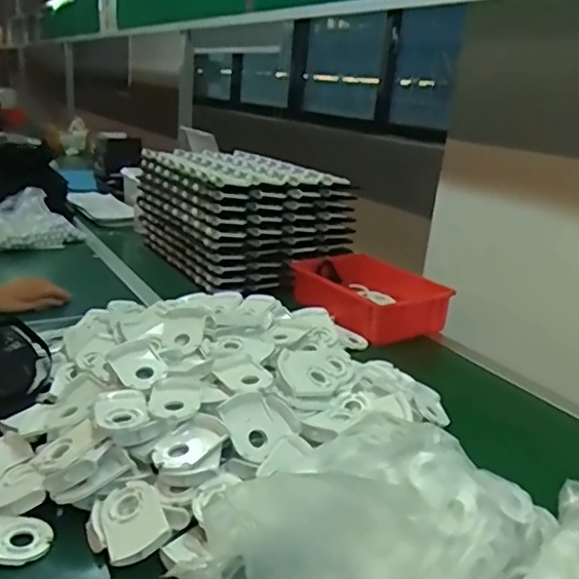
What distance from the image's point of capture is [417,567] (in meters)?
0.51

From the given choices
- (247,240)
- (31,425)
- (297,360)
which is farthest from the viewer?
(247,240)

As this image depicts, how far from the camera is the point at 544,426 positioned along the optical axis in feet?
3.73

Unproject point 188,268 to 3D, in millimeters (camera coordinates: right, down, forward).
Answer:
(-239, -50, 1400)

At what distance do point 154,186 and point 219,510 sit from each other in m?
1.16

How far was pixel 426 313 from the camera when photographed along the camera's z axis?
117.3 centimetres

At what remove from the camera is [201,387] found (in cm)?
71.0

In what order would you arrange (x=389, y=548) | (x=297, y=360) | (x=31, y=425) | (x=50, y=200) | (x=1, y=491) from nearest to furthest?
(x=389, y=548) → (x=1, y=491) → (x=31, y=425) → (x=297, y=360) → (x=50, y=200)

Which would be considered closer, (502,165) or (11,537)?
(11,537)

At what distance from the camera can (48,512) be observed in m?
0.62

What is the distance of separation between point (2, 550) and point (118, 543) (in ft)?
0.34

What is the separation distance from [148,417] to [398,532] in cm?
29.5

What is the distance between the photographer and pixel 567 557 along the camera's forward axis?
0.48m

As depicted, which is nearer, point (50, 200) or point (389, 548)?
point (389, 548)

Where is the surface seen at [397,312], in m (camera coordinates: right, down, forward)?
(0.209, 0.045, 1.143)

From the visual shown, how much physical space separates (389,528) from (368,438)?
13.5 centimetres

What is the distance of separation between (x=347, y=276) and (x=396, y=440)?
796 millimetres

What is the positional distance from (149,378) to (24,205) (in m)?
1.04

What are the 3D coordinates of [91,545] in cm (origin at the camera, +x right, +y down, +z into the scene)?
(-18.8, 24.3, 56.3)

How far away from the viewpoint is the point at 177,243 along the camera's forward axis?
1.47 meters

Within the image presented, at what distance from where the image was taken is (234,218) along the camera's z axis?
1257 millimetres

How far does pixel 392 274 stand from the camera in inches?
56.30

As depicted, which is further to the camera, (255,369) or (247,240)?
(247,240)
